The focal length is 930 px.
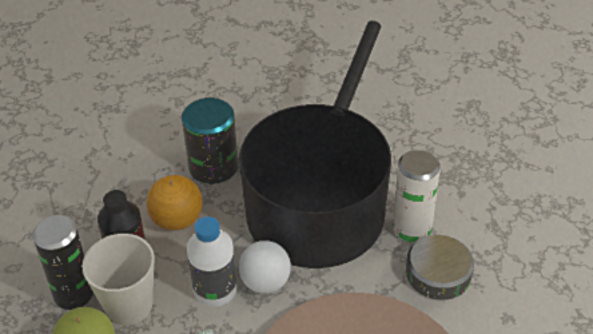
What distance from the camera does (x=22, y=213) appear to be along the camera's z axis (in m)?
1.314

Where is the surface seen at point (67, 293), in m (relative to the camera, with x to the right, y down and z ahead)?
(-0.289, 0.159, 1.169)

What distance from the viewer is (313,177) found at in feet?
4.427

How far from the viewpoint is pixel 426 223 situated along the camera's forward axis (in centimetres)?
124.1

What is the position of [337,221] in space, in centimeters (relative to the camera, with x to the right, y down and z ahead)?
(5.1, 6.8, 117.3)

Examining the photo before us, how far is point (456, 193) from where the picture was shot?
133.0cm

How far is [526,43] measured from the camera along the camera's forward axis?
5.101 feet

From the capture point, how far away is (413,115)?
1.440 m

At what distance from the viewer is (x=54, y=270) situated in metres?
1.135

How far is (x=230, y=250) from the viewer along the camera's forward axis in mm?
1151

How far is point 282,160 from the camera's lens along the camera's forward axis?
1351 millimetres
